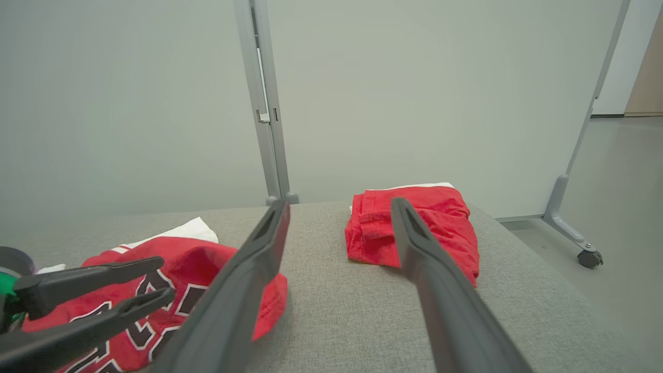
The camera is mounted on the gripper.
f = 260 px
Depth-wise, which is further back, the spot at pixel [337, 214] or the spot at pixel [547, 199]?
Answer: the spot at pixel [547, 199]
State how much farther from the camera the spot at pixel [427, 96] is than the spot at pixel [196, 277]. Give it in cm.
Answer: ~48.3cm
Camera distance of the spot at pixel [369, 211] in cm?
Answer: ~36.1cm
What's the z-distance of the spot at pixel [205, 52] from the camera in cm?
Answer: ~60.9cm
